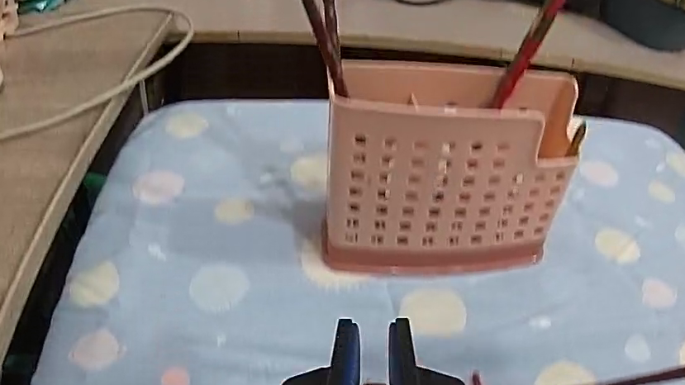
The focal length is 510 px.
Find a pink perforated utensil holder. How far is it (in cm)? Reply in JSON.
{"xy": [438, 181], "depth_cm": 34.5}
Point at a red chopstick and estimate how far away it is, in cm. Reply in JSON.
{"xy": [553, 6], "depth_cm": 33.3}
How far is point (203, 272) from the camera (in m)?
0.37
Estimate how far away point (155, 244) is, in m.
0.39
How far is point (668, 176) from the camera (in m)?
0.54
